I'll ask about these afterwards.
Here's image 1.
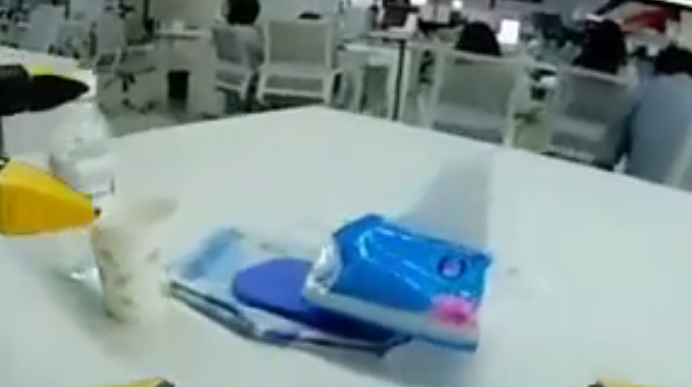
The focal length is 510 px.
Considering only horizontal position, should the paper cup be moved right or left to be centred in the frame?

right

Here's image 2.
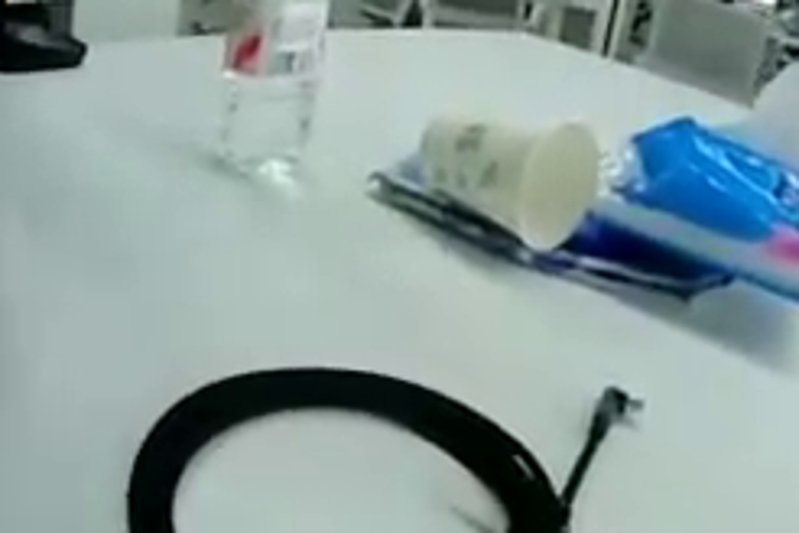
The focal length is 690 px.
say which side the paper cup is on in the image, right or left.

right

